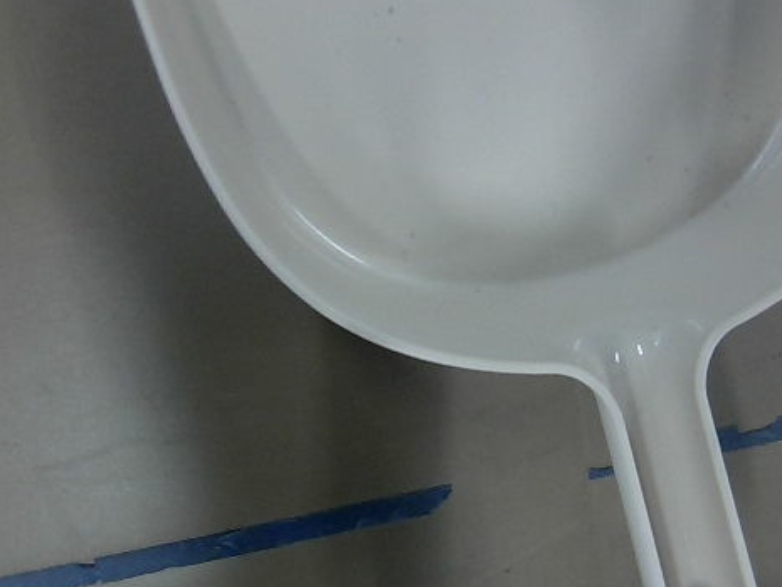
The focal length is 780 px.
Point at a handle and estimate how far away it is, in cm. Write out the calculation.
Pixel: (649, 375)
Edge pixels: (636, 552), (740, 532)
Span in the image = √((740 - 636)² + (552 - 532)²) = 106 px
Physical span ≈ 3.1 cm
Distance = focal length × physical span / span in the image = 780 × 3.1 / 106 = 22.8 cm
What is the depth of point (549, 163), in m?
0.268
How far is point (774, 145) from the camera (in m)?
0.270
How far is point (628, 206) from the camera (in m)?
0.274
